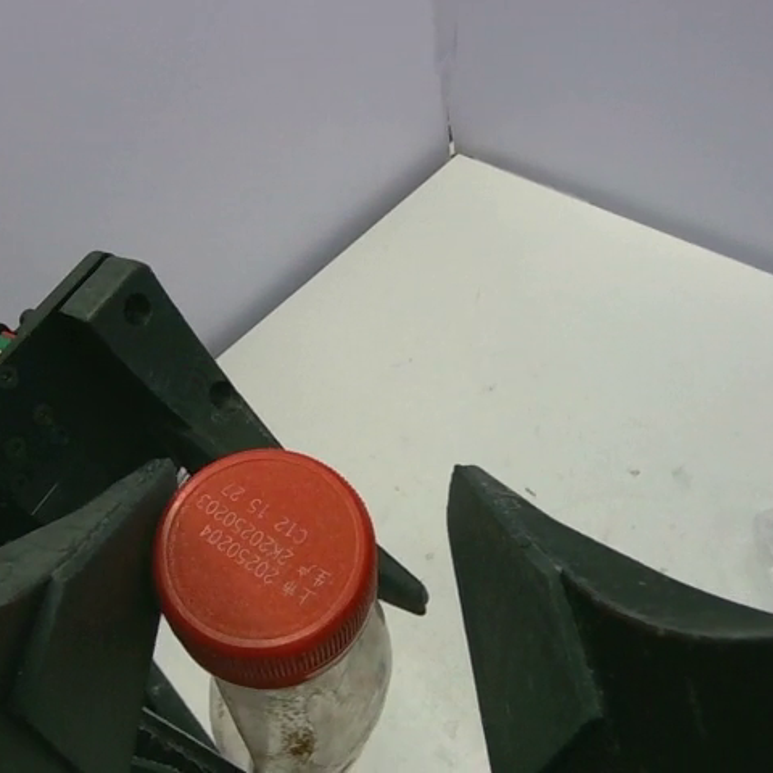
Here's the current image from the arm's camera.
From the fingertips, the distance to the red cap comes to 1.3 inches.
